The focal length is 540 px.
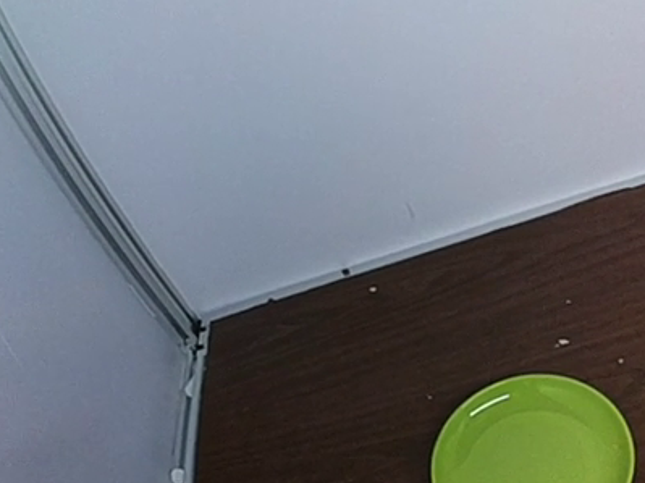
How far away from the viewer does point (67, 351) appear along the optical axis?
456 mm

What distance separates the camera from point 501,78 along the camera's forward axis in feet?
1.673

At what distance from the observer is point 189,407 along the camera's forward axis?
0.571m

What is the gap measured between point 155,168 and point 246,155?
100 mm

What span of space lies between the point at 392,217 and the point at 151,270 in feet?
0.946

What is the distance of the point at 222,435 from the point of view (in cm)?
50.6

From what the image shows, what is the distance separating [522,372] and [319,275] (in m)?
0.288

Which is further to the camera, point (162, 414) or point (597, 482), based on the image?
point (162, 414)

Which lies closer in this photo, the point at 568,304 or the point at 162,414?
the point at 568,304

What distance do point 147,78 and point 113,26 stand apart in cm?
6.2

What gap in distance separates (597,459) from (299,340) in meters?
0.324

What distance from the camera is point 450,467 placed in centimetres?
38.0

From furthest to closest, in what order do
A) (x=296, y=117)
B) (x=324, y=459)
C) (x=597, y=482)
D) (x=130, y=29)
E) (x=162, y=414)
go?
(x=162, y=414), (x=296, y=117), (x=130, y=29), (x=324, y=459), (x=597, y=482)

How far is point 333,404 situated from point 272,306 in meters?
0.173

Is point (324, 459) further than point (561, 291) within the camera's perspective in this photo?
No

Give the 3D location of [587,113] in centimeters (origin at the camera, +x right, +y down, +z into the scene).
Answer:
(28.2, -14.2, 52.9)

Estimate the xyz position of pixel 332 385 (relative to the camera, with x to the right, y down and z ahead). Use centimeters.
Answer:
(0.8, 13.6, 50.4)

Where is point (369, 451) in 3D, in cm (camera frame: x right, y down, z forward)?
(3.6, 17.5, 43.2)

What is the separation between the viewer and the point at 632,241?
19.28 inches

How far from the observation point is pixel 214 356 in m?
0.600

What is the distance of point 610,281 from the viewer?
1.521 ft

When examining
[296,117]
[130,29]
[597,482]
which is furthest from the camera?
[296,117]

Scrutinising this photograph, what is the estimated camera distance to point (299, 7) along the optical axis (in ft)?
1.545
